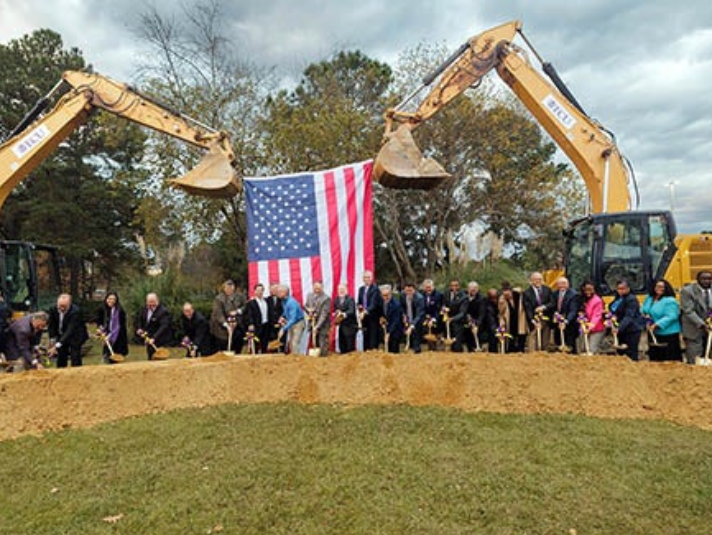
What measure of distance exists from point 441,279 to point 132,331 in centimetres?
970

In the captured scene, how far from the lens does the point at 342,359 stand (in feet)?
22.2

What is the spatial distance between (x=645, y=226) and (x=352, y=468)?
24.1 ft

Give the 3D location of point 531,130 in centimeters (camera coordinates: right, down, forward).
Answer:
(693, -538, 1946)

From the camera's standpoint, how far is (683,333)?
7519 mm

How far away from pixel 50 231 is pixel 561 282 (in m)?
22.5

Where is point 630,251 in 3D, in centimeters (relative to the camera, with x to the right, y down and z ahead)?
(490, -29, 881)

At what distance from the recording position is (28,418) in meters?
5.26

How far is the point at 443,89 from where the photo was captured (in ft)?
32.8

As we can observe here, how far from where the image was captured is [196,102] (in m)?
16.3

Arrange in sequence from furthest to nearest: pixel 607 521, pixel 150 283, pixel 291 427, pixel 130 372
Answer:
pixel 150 283
pixel 130 372
pixel 291 427
pixel 607 521

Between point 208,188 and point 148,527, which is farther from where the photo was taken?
point 208,188

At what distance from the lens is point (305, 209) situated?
11.1 m

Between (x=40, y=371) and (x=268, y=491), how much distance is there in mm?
3900

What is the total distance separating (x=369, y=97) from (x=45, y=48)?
51.9 feet

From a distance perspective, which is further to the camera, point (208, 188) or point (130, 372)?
point (208, 188)

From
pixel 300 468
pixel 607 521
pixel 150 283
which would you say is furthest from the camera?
pixel 150 283

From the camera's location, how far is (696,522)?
3.08 metres

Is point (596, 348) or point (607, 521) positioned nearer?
point (607, 521)

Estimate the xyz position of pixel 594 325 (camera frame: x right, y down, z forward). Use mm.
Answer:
(3750, 908, 7728)

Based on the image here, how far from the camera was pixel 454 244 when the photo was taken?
72.4 ft

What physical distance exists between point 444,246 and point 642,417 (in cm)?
1900

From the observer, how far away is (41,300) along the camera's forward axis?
13.1 metres
